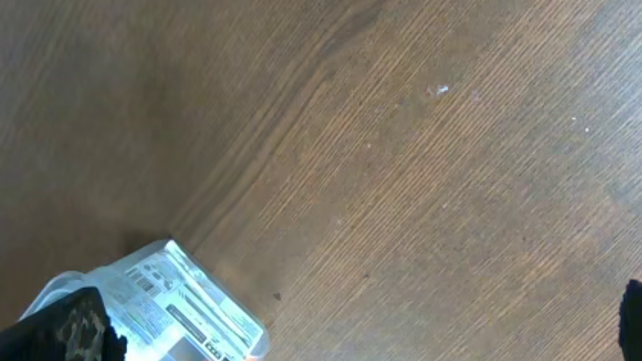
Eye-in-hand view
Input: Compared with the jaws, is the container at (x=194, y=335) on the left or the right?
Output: left
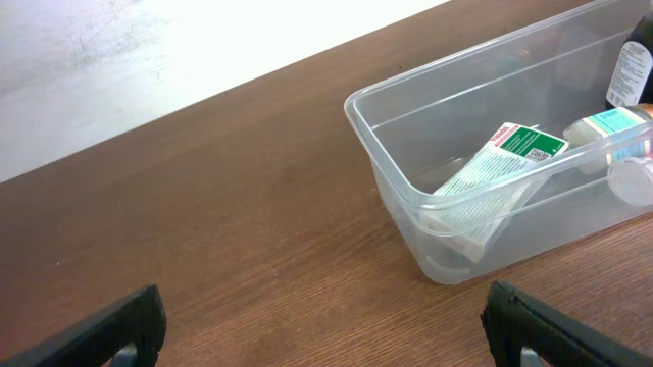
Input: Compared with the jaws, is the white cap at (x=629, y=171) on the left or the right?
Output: right
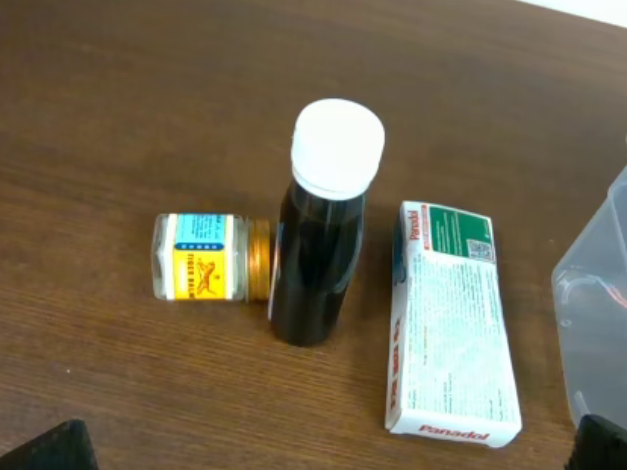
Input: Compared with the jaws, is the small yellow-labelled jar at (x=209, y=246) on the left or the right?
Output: left
